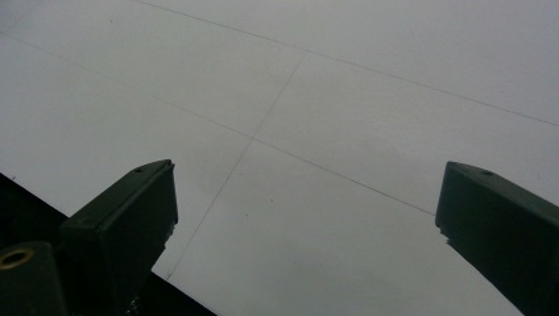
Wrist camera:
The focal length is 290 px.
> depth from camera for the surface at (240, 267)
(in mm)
Seen from the camera, the surface at (240, 267) lies at a depth of 176 mm.
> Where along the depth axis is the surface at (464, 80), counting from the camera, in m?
The z-distance from the camera to the surface at (464, 80) is 0.215 m.
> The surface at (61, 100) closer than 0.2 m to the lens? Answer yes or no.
No.
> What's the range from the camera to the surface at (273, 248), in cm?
The camera sees the surface at (273, 248) at a depth of 17.8 cm.
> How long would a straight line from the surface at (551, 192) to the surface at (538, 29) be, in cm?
Between the surface at (551, 192) and the surface at (538, 29), the distance is 14.1 cm.
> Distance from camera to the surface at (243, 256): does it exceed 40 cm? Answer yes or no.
No.
